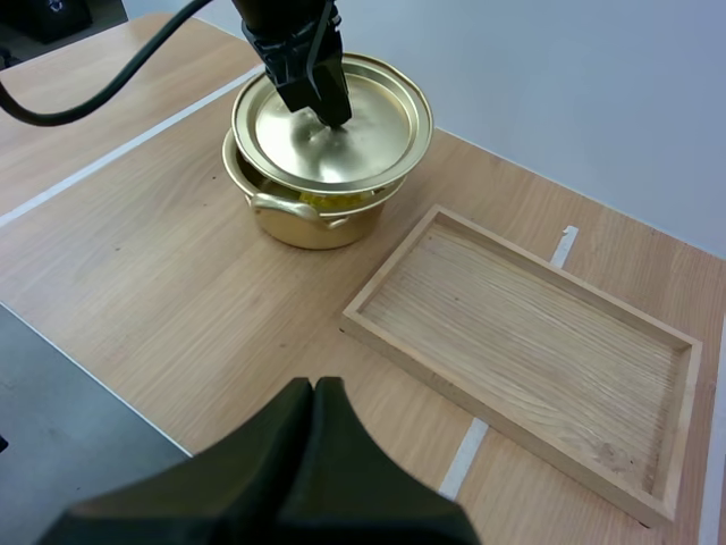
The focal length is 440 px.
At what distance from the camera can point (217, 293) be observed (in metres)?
0.373

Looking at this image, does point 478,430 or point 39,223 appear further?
point 39,223

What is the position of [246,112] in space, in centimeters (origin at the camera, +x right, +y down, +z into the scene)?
(-9.8, -13.5, 36.0)

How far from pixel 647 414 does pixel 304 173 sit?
1.069 feet

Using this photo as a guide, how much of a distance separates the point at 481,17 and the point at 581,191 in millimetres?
217

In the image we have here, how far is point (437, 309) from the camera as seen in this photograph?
14.83 inches

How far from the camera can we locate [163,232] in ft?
1.335

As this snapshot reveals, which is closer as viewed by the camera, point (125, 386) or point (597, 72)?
point (125, 386)

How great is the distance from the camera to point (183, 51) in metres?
0.595

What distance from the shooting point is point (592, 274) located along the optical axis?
431 mm

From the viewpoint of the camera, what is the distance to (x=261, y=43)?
283 millimetres

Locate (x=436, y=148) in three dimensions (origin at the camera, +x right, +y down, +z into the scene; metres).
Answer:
(0.084, -0.154, 0.524)

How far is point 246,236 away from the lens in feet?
1.356

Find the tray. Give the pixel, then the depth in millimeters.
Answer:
(532, 340), 368 millimeters

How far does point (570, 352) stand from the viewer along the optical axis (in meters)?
0.365

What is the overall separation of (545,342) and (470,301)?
70mm

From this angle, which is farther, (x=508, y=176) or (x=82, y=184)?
(x=508, y=176)

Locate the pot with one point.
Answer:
[306,227]

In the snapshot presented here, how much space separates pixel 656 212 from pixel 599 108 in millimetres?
132
